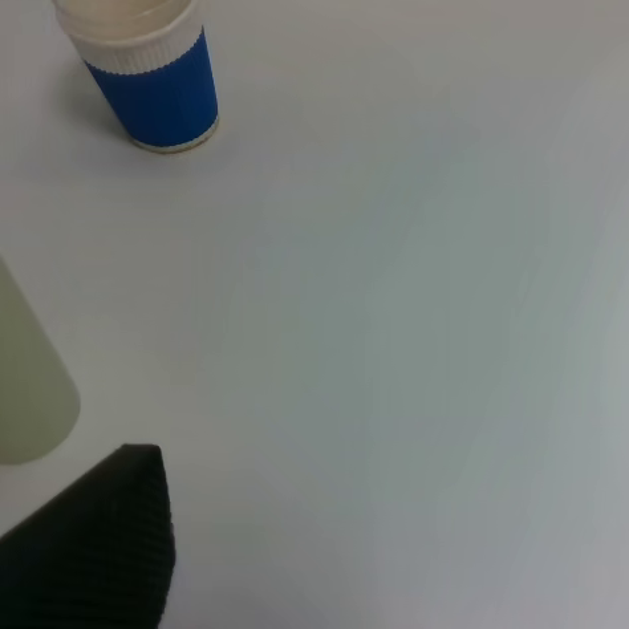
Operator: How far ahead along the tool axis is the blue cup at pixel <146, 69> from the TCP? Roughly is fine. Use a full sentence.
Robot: Along the gripper's pointing direction, the blue cup at pixel <146, 69> lies ahead of the fingertips by 345 mm.
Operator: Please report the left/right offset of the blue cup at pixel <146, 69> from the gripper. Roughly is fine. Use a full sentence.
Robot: I need to move sideways to line up with the blue cup at pixel <146, 69>, and the move is 149 mm to the left.
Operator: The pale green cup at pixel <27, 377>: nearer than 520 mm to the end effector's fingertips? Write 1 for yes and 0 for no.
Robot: 1
